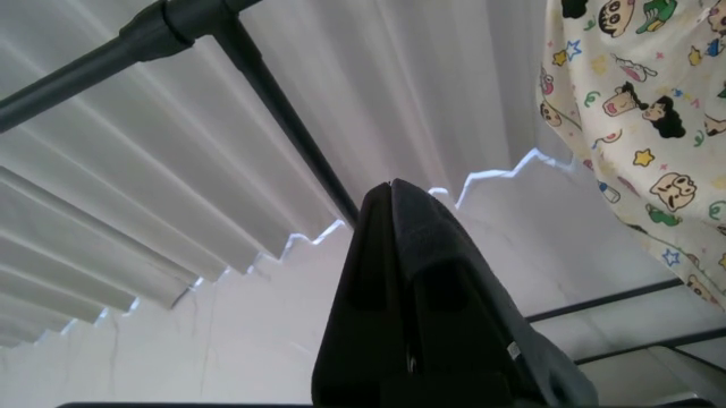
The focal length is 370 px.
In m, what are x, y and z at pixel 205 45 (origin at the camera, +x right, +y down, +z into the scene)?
(-0.375, -0.392, 0.879)

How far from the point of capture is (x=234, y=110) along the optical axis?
1.068m

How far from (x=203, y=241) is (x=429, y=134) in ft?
3.134

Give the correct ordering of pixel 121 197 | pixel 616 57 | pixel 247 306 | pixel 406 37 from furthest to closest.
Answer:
pixel 247 306, pixel 121 197, pixel 406 37, pixel 616 57

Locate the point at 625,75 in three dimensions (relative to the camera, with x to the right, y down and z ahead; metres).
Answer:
(0.321, -0.161, 0.441)

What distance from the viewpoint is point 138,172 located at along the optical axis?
1.154 m

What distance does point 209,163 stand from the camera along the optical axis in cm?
120.7

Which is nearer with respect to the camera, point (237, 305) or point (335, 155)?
point (335, 155)

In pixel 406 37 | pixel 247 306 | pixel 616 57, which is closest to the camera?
pixel 616 57

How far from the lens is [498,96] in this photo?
1126mm

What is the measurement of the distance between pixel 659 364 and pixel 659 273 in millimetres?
401

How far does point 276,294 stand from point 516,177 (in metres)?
1.039

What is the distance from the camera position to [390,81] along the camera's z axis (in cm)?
105.6

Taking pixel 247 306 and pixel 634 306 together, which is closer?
pixel 634 306

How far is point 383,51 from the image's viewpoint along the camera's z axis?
98.0 cm

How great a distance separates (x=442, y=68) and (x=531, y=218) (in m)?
0.604

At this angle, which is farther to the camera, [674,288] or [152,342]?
[152,342]

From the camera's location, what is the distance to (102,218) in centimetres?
125.9

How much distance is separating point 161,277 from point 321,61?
3.963 feet

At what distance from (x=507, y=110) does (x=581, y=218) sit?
1.413ft

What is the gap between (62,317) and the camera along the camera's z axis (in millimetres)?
1752

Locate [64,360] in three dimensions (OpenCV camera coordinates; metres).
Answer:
(-1.402, 0.722, 1.718)

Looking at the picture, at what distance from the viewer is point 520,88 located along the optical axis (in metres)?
1.126
